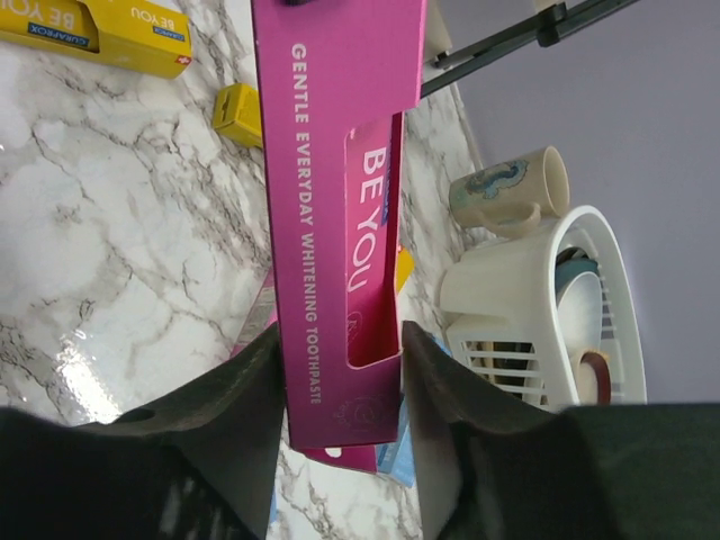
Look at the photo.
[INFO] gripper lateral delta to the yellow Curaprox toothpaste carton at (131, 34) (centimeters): left by 14.4
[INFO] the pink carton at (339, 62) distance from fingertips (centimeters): 8.6
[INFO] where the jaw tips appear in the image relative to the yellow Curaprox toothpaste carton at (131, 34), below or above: below
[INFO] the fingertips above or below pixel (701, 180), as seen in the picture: below
